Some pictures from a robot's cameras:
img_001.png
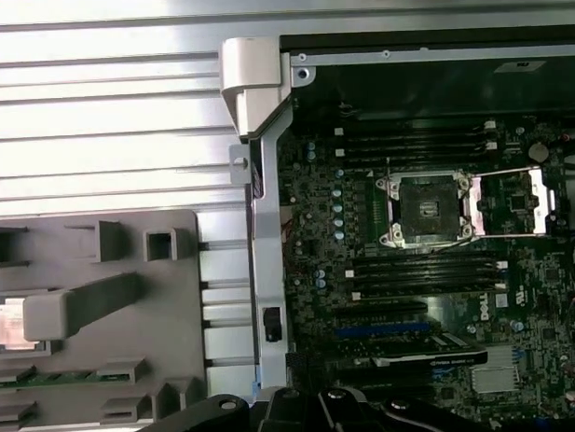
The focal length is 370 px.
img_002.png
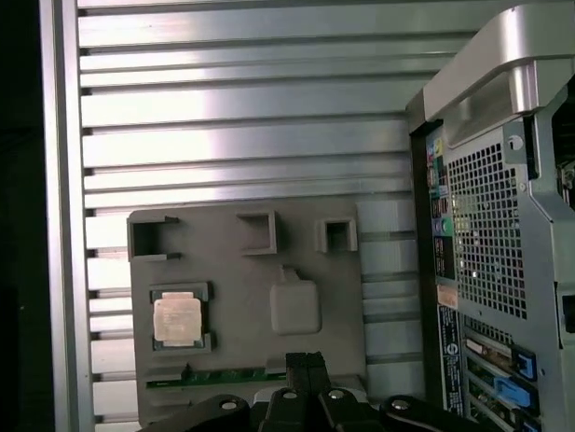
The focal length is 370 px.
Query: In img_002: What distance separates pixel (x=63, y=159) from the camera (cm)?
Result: 35.9
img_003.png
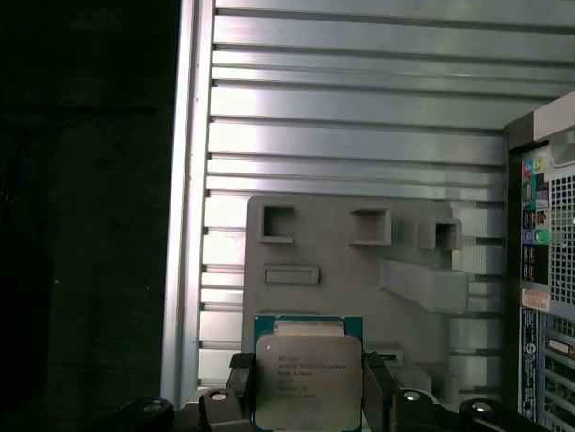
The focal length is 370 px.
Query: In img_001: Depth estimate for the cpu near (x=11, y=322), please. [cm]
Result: 34.9
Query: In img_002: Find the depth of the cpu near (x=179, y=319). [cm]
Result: 33.3
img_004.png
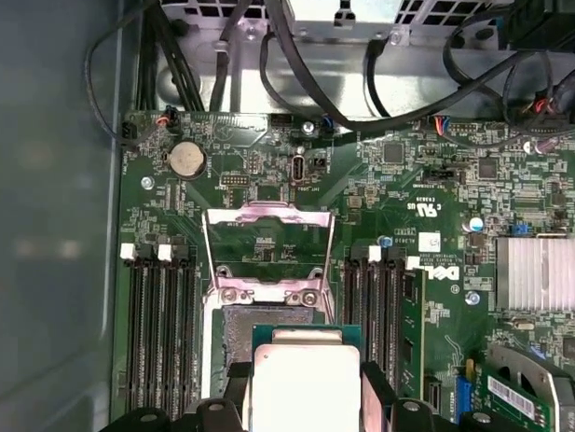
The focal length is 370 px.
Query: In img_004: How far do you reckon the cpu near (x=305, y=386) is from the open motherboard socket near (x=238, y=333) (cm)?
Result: 7.7
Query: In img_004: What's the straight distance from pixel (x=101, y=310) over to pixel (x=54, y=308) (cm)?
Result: 4.4
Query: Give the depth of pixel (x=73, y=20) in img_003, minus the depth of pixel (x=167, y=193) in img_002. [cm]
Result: 87.8
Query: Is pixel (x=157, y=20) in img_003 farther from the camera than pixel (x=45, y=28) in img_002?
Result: Yep.
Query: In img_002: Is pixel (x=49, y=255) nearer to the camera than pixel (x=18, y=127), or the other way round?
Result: pixel (x=49, y=255)
